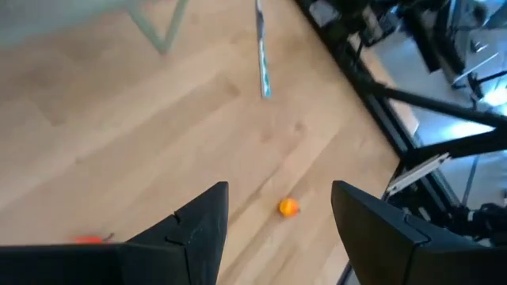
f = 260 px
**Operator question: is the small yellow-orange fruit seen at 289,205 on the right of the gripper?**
Yes.

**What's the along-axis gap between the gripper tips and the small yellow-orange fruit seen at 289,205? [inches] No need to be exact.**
About 11 inches.

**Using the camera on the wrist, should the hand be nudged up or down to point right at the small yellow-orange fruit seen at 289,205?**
Down.

